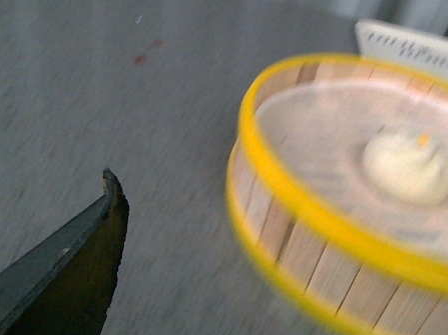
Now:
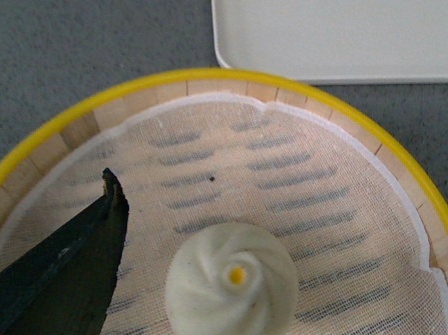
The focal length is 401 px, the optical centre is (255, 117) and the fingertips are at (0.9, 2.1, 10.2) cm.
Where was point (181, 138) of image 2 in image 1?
[359, 106]
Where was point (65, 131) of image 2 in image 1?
[303, 67]
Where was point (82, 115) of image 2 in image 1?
[313, 62]
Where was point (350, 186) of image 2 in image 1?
out of view
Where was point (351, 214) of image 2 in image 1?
out of view
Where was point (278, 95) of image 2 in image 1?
[430, 90]
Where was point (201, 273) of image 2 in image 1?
[396, 140]
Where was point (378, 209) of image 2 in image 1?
out of view
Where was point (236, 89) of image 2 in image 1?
[402, 81]
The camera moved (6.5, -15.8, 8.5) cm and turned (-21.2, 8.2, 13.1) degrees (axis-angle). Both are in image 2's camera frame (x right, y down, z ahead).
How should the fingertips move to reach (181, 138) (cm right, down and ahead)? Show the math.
Match in image 1: (359, 106)
Lens distortion: small
Without the rotation = (359, 106) rotated by (21.2, -8.2, -13.1) degrees = (283, -67)
Parallax in y = -67 - 138 = -205 px
Pixels from centre = -67 - 117 = -184 px
Depth = (focal length × move down - pixels from centre × move ahead) / parallax = (401 × (-15.8) - (-184) × 8.5) / (-205) = (-6335.8 - (-1564)) / (-205) = -4771.8 / (-205) = 23.3 cm
Right of the camera = (x - centre x) × depth / focal length = (181 - 255) × 23.3 / 401 = -4.3 cm
Down from the camera = (y - centre y) × depth / focal length = (138 - 117) × 23.3 / 401 = 1.2 cm
Offset = (right, down, depth) - fingertips = (-4.3, 1.2, 23.3) - (0.9, 2.1, 10.2) = (-5.2, -0.9, 13.1) cm
Between the fingers? no
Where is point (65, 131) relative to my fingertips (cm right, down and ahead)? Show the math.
Match in image 1: (303, 67)
Lens distortion: small
Without the rotation = (303, 67) rotated by (21.2, -8.2, -13.1) degrees = (215, -102)
Parallax in y = -102 - 131 = -233 px
Pixels from centre = -102 - 117 = -219 px
Depth = (focal length × move down - pixels from centre × move ahead) / parallax = (401 × (-15.8) - (-219) × 8.5) / (-233) = (-6335.8 - (-1861.5)) / (-233) = -4474.3 / (-233) = 19.2 cm
Right of the camera = (x - centre x) × depth / focal length = (65 - 255) × 19.2 / 401 = -9.1 cm
Down from the camera = (y - centre y) × depth / focal length = (131 - 117) × 19.2 / 401 = 0.7 cm
Offset = (right, down, depth) - fingertips = (-9.1, 0.7, 19.2) - (0.9, 2.1, 10.2) = (-10.0, -1.4, 9.0) cm
Between the fingers? no
